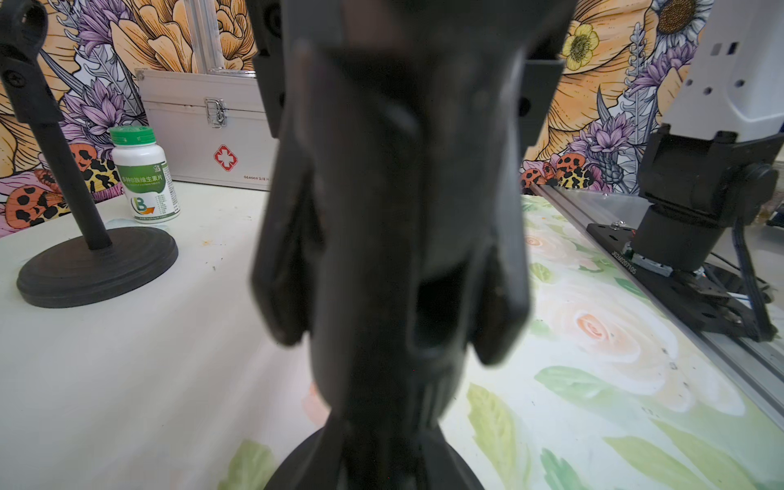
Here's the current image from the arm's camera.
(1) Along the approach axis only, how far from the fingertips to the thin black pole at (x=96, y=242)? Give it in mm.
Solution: about 177 millimeters
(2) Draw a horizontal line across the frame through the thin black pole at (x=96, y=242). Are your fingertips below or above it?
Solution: below
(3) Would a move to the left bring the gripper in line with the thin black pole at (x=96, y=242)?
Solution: yep
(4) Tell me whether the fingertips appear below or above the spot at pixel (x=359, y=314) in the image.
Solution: below
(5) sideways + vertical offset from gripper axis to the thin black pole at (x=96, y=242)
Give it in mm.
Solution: left 283 millimeters, then down 38 millimeters
